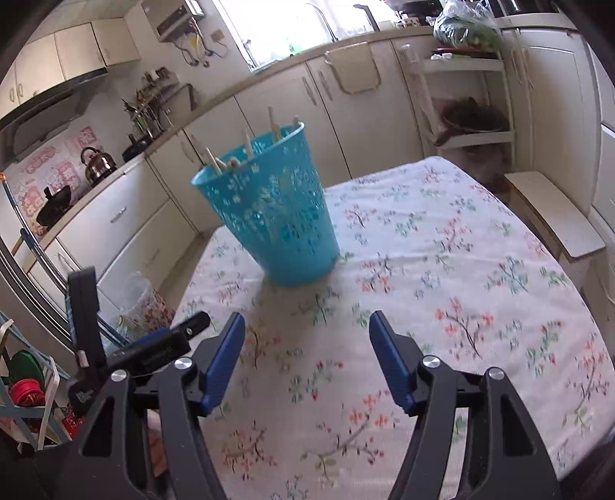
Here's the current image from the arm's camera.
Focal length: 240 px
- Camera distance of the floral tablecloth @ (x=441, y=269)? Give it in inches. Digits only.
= 8.3
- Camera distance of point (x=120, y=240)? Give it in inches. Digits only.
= 38.5
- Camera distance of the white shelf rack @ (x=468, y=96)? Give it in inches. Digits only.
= 24.5
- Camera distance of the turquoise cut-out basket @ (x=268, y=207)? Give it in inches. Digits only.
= 7.9
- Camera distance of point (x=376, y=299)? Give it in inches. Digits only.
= 8.7
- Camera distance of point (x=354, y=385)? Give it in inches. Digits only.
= 6.5
